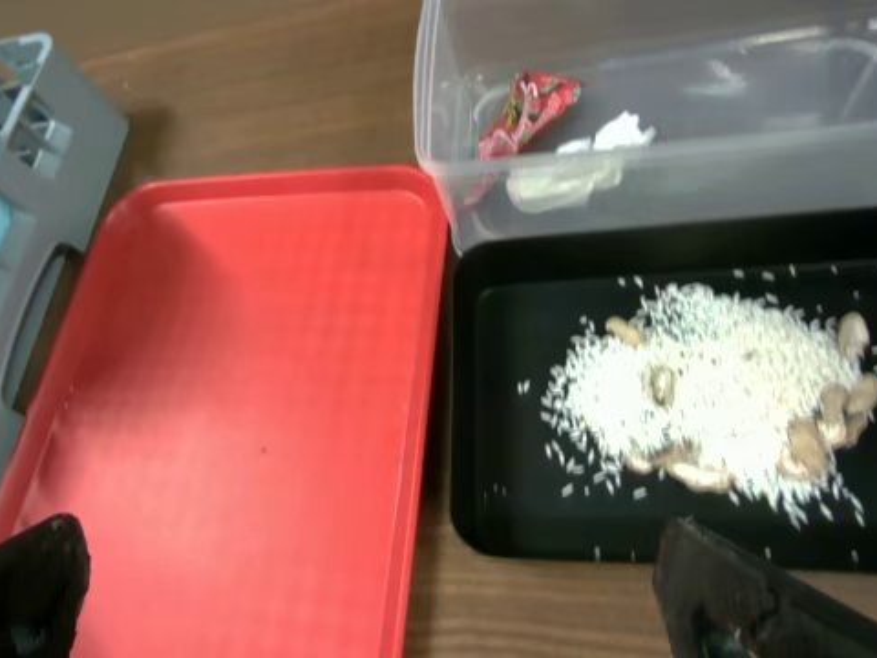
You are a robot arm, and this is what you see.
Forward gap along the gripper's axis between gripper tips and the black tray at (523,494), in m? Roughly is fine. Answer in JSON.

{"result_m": 0.19}

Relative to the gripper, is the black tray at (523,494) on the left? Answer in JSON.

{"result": false}

